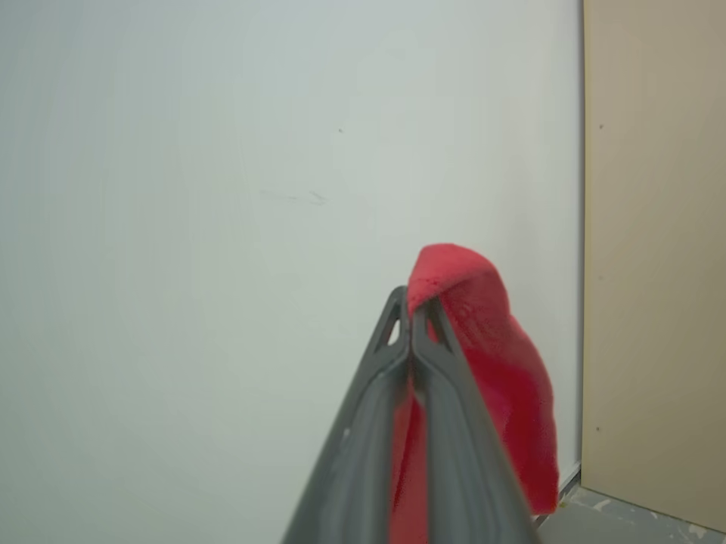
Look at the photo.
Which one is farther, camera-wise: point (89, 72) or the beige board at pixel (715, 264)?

beige board at pixel (715, 264)

